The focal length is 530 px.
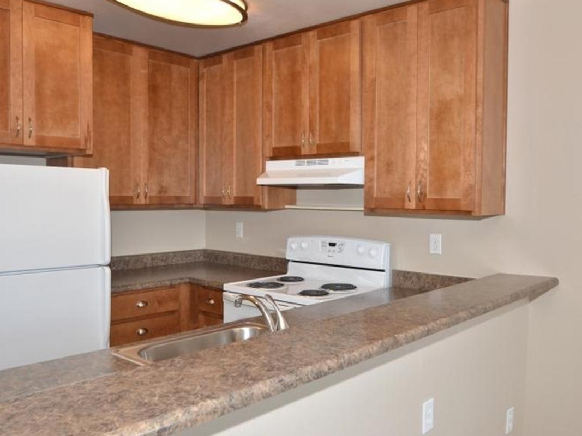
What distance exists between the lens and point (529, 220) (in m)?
2.61

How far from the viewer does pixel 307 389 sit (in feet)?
4.32

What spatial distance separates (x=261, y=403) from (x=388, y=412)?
0.60m

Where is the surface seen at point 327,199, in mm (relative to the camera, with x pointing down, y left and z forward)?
(-124, -237, 3467)

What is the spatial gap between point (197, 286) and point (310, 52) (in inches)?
64.1

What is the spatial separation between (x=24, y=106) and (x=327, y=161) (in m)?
1.65

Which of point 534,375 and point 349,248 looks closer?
point 534,375

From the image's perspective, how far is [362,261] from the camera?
310 centimetres

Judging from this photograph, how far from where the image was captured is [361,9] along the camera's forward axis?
9.22 ft

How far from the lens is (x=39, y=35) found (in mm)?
2768

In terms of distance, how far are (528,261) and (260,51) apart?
6.64ft

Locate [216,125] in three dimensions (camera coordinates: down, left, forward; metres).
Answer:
(-0.66, 0.52, 3.70)

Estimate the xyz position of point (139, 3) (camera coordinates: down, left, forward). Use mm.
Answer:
(-873, 617, 2127)

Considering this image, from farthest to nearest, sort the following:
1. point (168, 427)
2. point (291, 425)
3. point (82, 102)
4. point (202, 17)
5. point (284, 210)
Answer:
point (284, 210) > point (82, 102) > point (202, 17) > point (291, 425) > point (168, 427)

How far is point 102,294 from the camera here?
2.67m

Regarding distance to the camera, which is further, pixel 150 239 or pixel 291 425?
pixel 150 239

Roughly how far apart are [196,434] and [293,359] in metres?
0.25

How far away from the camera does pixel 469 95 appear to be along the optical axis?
247 cm

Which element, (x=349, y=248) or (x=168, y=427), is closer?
(x=168, y=427)

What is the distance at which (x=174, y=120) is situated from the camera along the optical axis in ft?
12.1

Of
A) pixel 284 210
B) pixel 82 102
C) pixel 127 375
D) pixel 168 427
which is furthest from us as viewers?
pixel 284 210

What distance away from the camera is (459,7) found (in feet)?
8.21

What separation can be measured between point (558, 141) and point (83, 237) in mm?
2349
